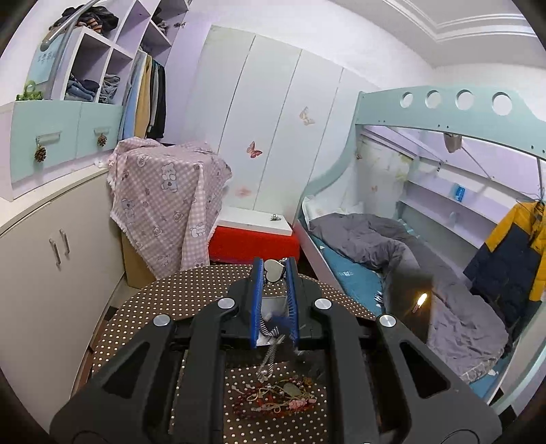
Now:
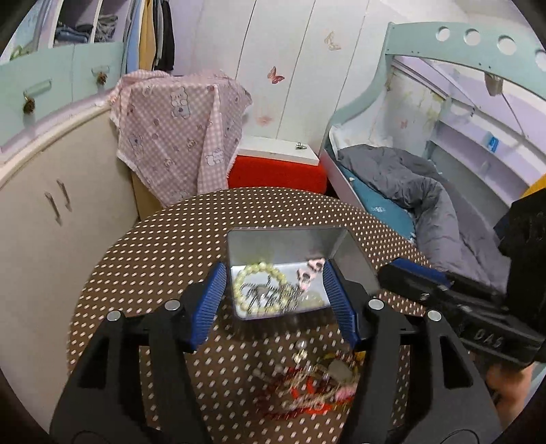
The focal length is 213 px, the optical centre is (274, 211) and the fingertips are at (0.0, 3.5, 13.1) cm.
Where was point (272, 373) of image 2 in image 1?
[244, 388]
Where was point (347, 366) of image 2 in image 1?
[297, 387]
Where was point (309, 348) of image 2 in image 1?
[269, 375]
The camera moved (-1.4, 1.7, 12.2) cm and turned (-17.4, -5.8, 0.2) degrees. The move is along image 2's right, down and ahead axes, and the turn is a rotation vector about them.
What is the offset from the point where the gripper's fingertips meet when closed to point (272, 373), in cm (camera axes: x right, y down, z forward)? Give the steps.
In image 1: (244, 388)
Lens distortion: too large to triangulate
Depth ~ 15.5 cm
Right of the camera ~ -0.1 cm
Down from the camera ~ 15.1 cm
From the fingertips = (right, down, depth) - fingertips = (-0.1, 15.1, 15.5) - (0.0, 3.5, 13.1) = (-0.1, 11.6, 2.4) cm
Between the fingers? no
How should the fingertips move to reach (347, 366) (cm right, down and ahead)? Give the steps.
In image 1: (297, 387)
Lens distortion: too large to triangulate
Depth ~ 16.6 cm
Right of the camera ~ 7.6 cm
Down from the camera ~ 16.0 cm
From the fingertips = (right, down, depth) - fingertips = (7.6, 16.0, 16.6) - (0.0, 3.5, 13.1) = (7.6, 12.5, 3.5) cm
Between the fingers? no
